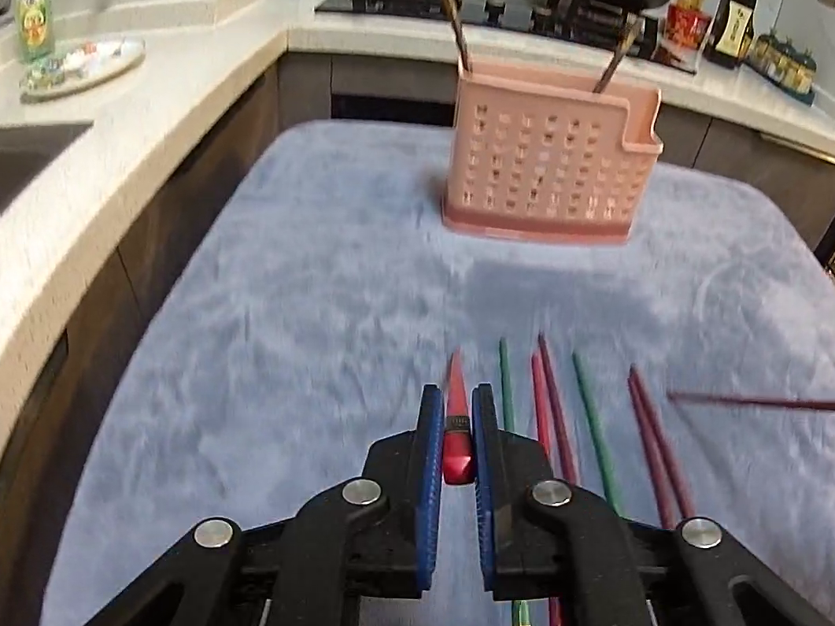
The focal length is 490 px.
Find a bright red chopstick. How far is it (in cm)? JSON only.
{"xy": [536, 363], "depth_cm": 33.3}
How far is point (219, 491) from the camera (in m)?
0.232
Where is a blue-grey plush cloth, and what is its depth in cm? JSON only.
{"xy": [326, 295], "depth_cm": 35.9}
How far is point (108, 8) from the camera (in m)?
0.609
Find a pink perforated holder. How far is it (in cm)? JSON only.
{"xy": [549, 160], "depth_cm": 39.0}
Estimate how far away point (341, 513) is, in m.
0.068
